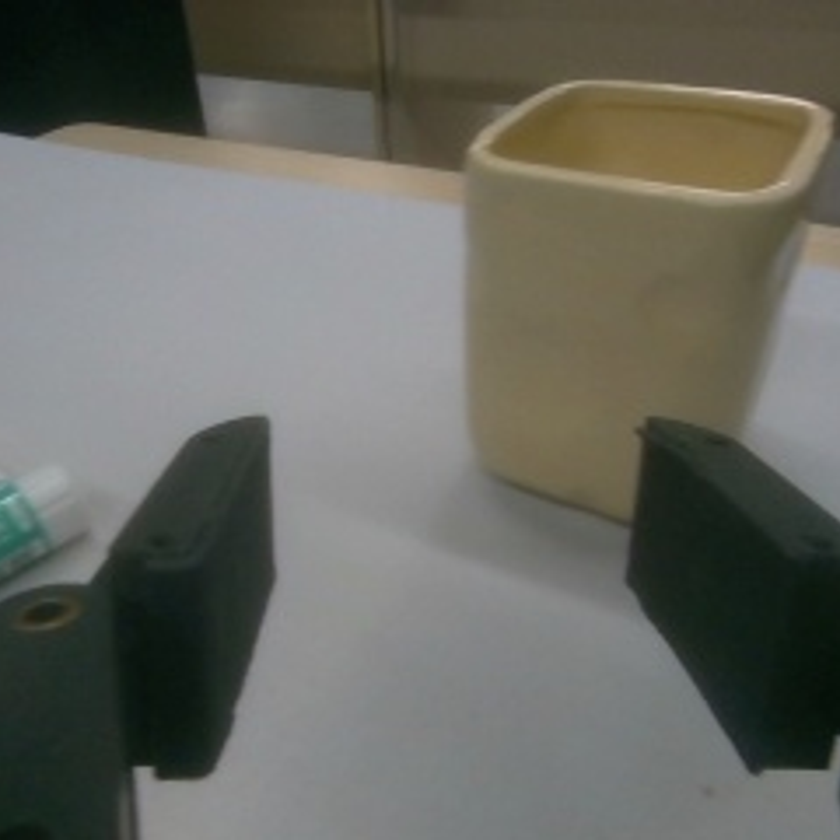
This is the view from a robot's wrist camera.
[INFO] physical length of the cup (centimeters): 13.3
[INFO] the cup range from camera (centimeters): 17.5
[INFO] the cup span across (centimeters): 8.0
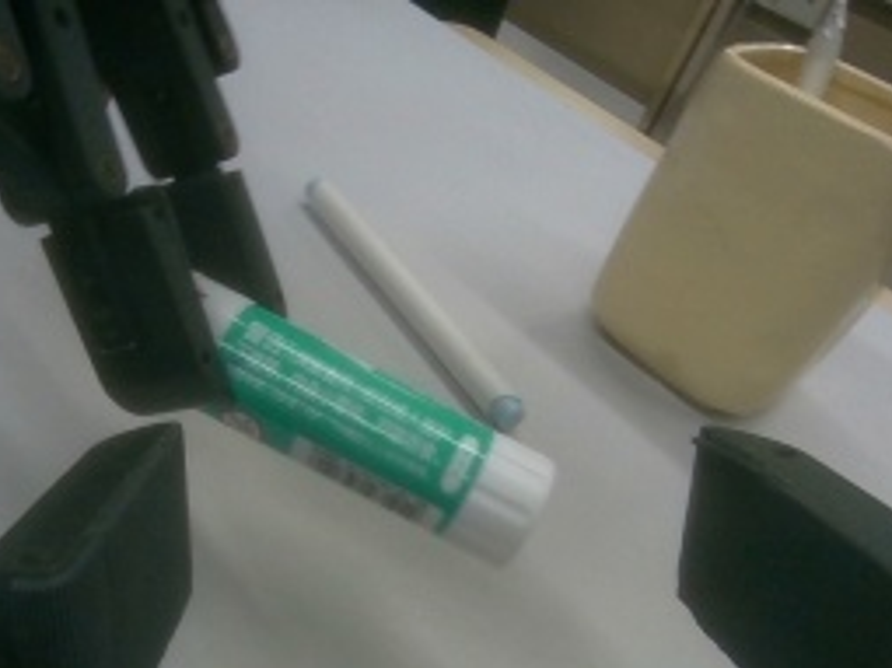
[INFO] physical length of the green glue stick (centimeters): 6.9
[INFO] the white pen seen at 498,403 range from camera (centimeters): 25.2
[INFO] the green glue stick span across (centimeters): 2.2
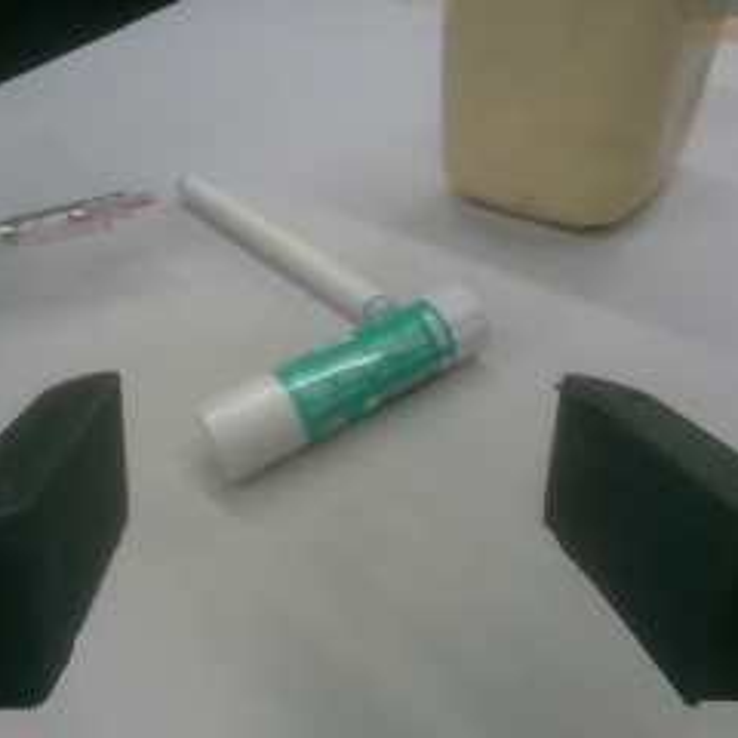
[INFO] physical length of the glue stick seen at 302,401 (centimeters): 9.5
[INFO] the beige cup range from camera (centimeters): 22.2
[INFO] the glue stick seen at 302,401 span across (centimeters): 2.3
